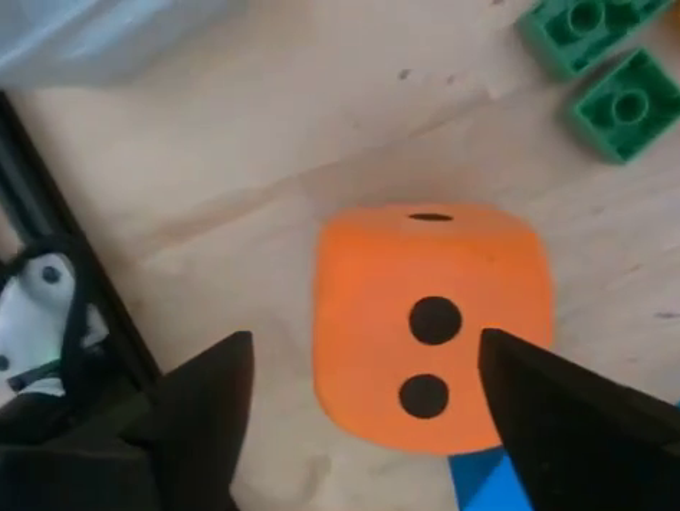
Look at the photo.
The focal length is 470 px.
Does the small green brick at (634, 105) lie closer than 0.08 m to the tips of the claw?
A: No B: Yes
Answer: A
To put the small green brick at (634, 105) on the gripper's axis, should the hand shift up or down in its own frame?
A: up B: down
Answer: A
